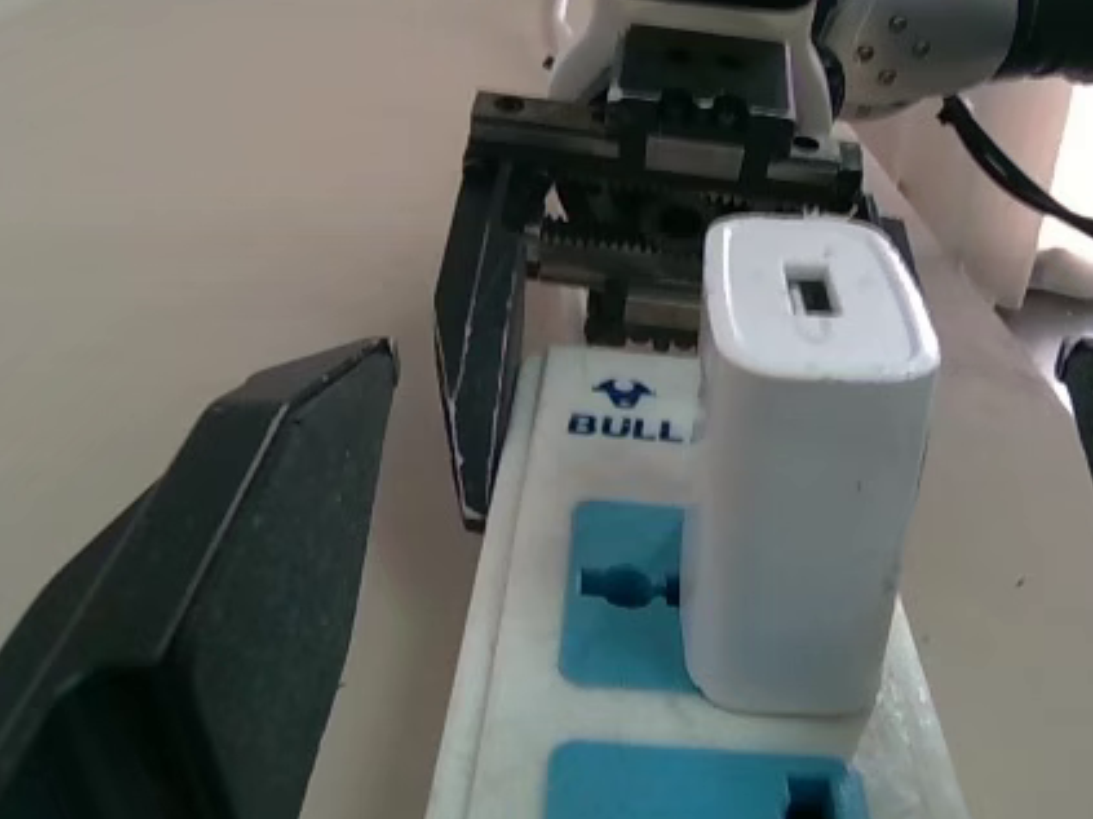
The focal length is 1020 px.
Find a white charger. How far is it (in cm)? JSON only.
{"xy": [815, 450], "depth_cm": 10.7}
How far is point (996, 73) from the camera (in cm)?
31.0
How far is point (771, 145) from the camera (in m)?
0.20
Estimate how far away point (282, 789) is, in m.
0.07
